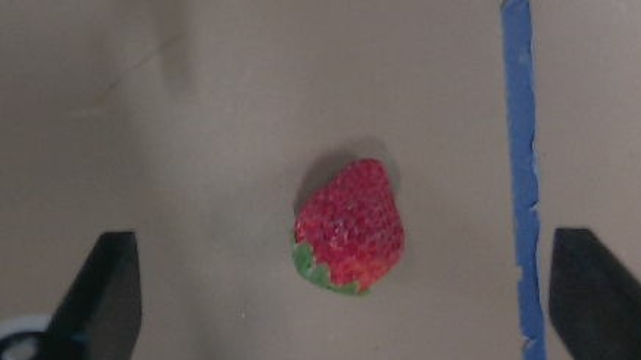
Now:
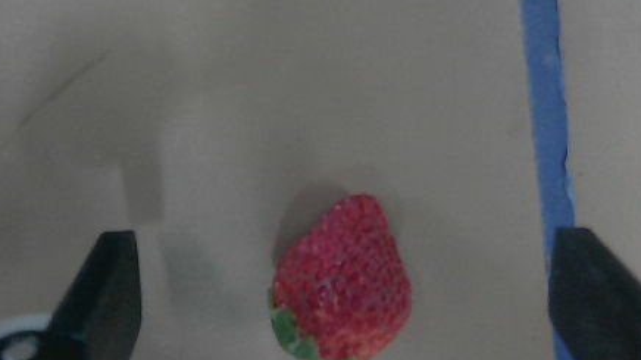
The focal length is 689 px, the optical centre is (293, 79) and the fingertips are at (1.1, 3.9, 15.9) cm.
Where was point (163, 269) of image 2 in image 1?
[208, 211]
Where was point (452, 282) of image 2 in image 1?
[436, 237]
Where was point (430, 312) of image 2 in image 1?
[418, 258]
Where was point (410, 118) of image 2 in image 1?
[410, 100]
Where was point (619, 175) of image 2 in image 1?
[576, 157]
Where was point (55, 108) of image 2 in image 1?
[135, 77]
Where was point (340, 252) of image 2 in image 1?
[351, 200]
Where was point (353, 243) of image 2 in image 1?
[361, 194]
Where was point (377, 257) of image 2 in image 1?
[379, 206]
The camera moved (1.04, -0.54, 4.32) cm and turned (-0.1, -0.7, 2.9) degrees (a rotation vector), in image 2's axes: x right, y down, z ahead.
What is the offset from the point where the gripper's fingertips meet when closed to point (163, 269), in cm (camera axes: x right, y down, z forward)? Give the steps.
Match in image 1: (208, 211)
Lens distortion: small
With the camera's turn undone = (208, 211) rotated by (0.1, 0.7, -2.9) degrees = (223, 213)
Shift in x = 223 - 163 = 60 px
Pixels from centre = 223 - 293 = -70 px
Depth = (focal length * move right - pixels from centre * move ahead) / shift = (689 * 1.04 - (-70) * 4.32) / 60 = (716.56 - (-302.4)) / 60 = 1018.96 / 60 = 17.0 cm
Right of the camera = (x - centre x) * depth / focal length = (163 - 293) * 17.0 / 689 = -3.2 cm
Down from the camera = (y - centre y) * depth / focal length = (269 - 79) * 17.0 / 689 = 4.7 cm
From the fingertips = (right, down, depth) - fingertips = (-3.2, 4.7, 17.0) - (1.1, 3.9, 15.9) = (-4.3, 0.8, 1.1) cm
Between the fingers? maybe
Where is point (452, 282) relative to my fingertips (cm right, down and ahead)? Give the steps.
Match in image 1: (436, 237)
Lens distortion: small
With the camera's turn undone = (436, 237) rotated by (0.1, 0.7, -2.9) degrees = (453, 228)
Shift in y = 228 - 282 = -54 px
Pixels from centre = 228 - 79 = 149 px
Depth = (focal length * move down - pixels from centre * move ahead) / shift = (689 * (-0.54) - 149 * 4.32) / (-54) = (-372.06 - 643.68) / (-54) = -1015.74 / (-54) = 18.8 cm
Right of the camera = (x - centre x) * depth / focal length = (452 - 293) * 18.8 / 689 = 4.3 cm
Down from the camera = (y - centre y) * depth / focal length = (282 - 79) * 18.8 / 689 = 5.5 cm
From the fingertips = (right, down, depth) - fingertips = (4.3, 5.5, 18.8) - (1.1, 3.9, 15.9) = (3.2, 1.6, 2.9) cm
Between the fingers? no
